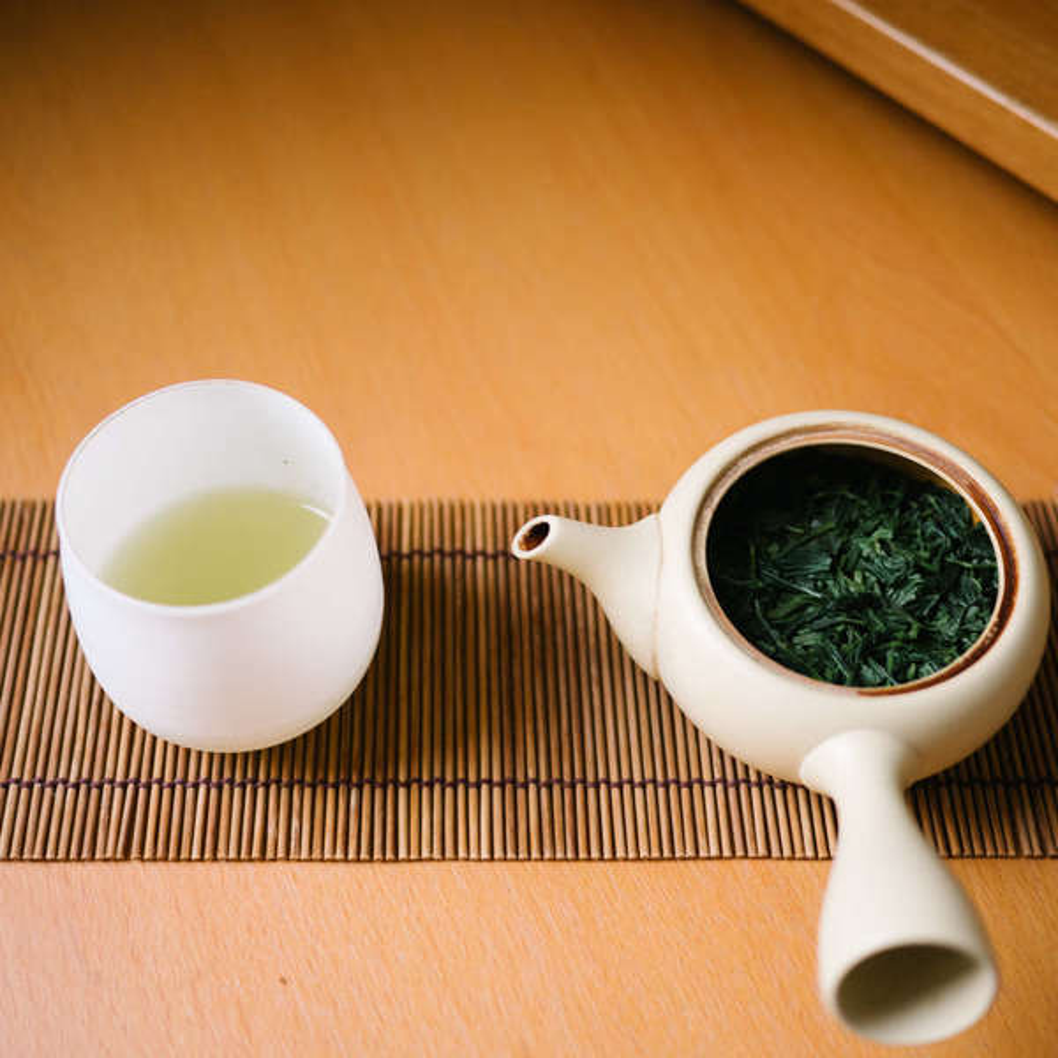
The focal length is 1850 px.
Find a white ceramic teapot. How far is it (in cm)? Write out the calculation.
Pixel: (834, 729)
Opposite edges: (713, 448), (972, 1020)
Span in pixels = √((972 − 713)² + (1020 − 448)²) = 628 px
Physical span ≈ 15.4 cm
Distance = focal length × physical span ÷ span in pixels = 1850 × 15.4 ÷ 628 = 45.4 cm
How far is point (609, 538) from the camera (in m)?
0.49
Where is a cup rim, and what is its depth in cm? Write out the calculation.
Pixel: (193, 607)
Opposite edges: (59, 543), (344, 466)
Span in pixels = √((344 − 59)² + (543 − 466)²) = 295 px
Physical span ≈ 7.1 cm
Distance = focal length × physical span ÷ span in pixels = 1850 × 7.1 ÷ 295 = 44.5 cm
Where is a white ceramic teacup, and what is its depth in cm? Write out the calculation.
Pixel: (247, 633)
Opposite edges: (170, 387), (272, 743)
Span in pixels = √((272 − 170)² + (743 − 387)²) = 370 px
Physical span ≈ 9.4 cm
Distance = focal length × physical span ÷ span in pixels = 1850 × 9.4 ÷ 370 = 47.0 cm
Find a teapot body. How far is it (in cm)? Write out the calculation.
Pixel: (806, 704)
Opposite edges: (658, 602), (1043, 637)
Span in pixels = √((1043 − 658)² + (637 − 602)²) = 387 px
Physical span ≈ 9.7 cm
Distance = focal length × physical span ÷ span in pixels = 1850 × 9.7 ÷ 387 = 46.4 cm
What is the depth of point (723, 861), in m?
0.50
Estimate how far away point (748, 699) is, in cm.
45.9
